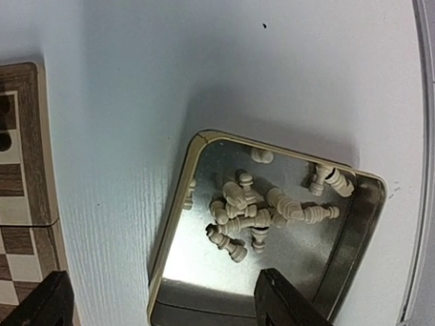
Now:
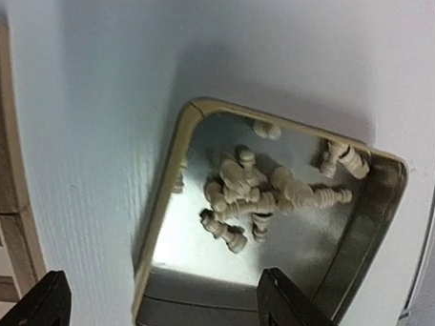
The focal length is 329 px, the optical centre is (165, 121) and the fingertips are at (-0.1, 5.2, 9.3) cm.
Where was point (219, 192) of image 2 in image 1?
[222, 208]
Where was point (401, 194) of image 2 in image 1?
[381, 208]
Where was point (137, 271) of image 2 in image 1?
[151, 279]
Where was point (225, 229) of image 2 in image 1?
[228, 241]
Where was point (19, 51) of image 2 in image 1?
[53, 89]
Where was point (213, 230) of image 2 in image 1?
[217, 241]
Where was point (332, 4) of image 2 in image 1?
[319, 47]
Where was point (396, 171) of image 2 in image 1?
[377, 188]
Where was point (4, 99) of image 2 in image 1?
[41, 128]
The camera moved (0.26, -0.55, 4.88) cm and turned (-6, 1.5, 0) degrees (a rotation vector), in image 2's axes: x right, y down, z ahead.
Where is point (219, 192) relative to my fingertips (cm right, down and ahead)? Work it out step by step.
In image 1: (222, 208)
Lens distortion: too large to triangulate
Depth ≈ 24.0 cm
Right of the camera ≈ 4.1 cm
Down from the camera ≈ 5.3 cm
From the fingertips = (right, down, depth) − fingertips = (4.1, 5.3, 24.0) − (-0.1, 5.2, 9.3) = (4.2, 0.1, 14.7) cm
Between the fingers? no
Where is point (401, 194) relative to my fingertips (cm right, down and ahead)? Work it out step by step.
In image 1: (381, 208)
Lens distortion: too large to triangulate
Depth ≈ 20.5 cm
Right of the camera ≈ 18.2 cm
Down from the camera ≈ 5.7 cm
From the fingertips = (right, down, depth) − fingertips = (18.2, 5.7, 20.5) − (-0.1, 5.2, 9.3) = (18.3, 0.5, 11.2) cm
Between the fingers? no
